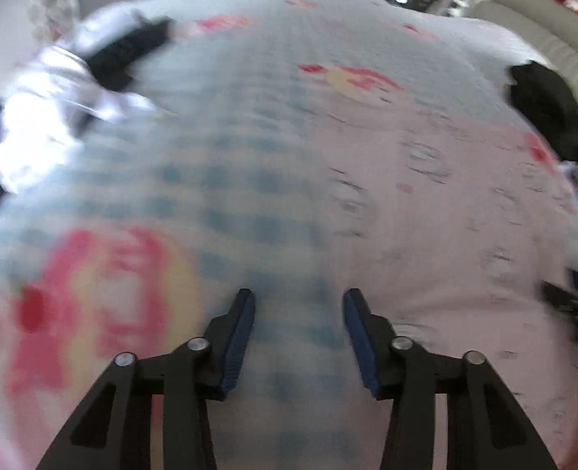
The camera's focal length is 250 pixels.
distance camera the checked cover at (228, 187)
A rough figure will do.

That's 14 cm.

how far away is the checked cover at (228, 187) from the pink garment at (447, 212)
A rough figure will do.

Approximately 14 cm.

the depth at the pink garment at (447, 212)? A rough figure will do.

Depth: 15 cm.

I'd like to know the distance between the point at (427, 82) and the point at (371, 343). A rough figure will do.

That's roughly 38 cm.

